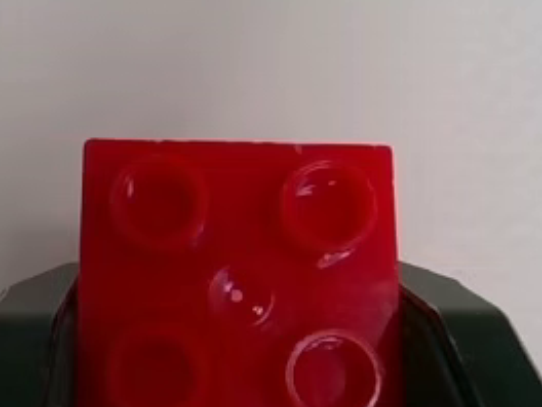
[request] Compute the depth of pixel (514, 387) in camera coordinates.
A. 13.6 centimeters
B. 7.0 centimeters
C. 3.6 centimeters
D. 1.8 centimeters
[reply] B
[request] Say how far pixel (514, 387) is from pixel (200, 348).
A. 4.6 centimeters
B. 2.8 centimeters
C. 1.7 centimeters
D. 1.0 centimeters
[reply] B
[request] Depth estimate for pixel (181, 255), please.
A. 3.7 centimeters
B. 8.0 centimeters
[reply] B
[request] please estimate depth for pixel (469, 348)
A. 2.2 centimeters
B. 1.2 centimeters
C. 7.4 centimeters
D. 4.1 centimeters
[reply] C
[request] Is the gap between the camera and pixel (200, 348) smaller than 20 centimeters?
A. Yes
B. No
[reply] A
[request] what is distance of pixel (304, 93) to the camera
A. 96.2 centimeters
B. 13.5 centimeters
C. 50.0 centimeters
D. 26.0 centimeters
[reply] B
